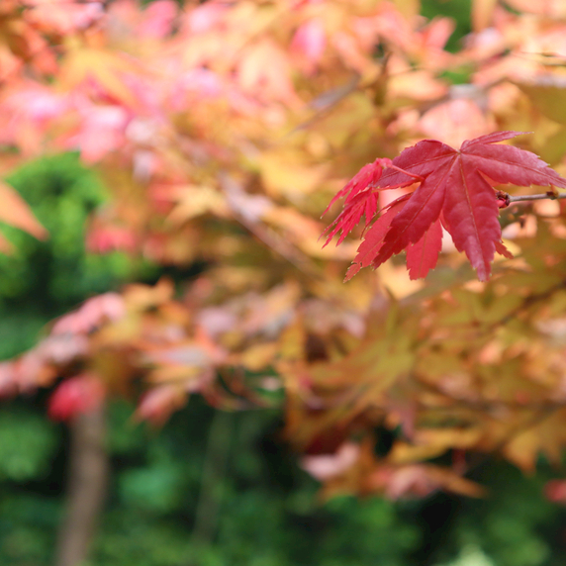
- the maple leaf cluster seen at (x=439, y=201) depth estimate: 26 centimeters
- more distant: the spot at pixel (x=294, y=70) or the spot at pixel (x=461, y=208): The spot at pixel (x=294, y=70)
- depth reading for the spot at pixel (x=497, y=160): 26 centimeters
- distance between the maple leaf cluster seen at (x=439, y=201) and the spot at pixel (x=294, y=70): 20 centimeters
- the spot at pixel (x=485, y=189) distance from lens: 26 centimeters
- the spot at pixel (x=461, y=208) to the spot at pixel (x=485, y=189) straight line: 1 centimeter
